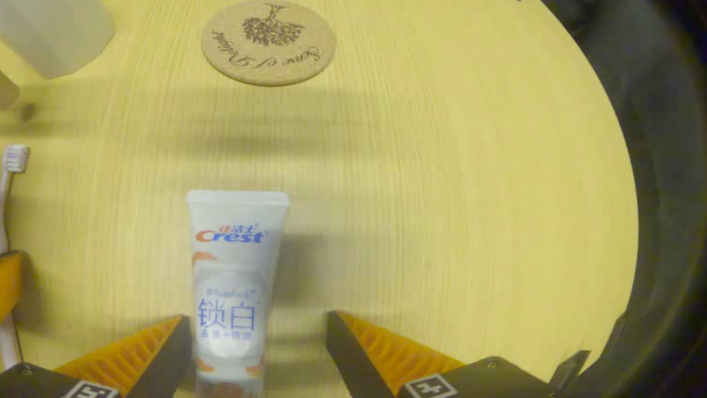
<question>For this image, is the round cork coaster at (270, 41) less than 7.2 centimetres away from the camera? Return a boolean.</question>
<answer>false</answer>
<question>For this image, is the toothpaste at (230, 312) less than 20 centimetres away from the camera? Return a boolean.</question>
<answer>true</answer>
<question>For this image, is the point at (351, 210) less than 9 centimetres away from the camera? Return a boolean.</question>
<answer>false</answer>
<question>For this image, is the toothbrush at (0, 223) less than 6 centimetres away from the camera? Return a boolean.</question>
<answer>false</answer>
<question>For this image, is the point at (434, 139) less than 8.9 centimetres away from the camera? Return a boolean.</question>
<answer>false</answer>
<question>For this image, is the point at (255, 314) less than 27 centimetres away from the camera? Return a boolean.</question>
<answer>true</answer>
